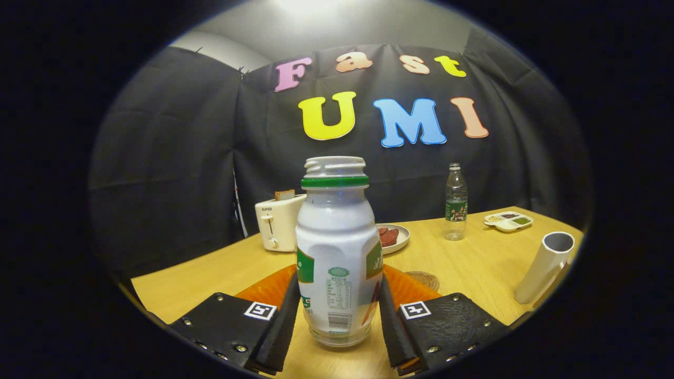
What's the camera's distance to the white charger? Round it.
I don't see any white charger in this image.
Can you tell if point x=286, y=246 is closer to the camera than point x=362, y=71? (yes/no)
yes
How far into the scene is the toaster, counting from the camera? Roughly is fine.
Close to 408mm.
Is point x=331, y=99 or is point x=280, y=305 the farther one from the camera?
I'd go with point x=331, y=99.
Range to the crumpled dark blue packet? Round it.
I can't find the crumpled dark blue packet in this picture.
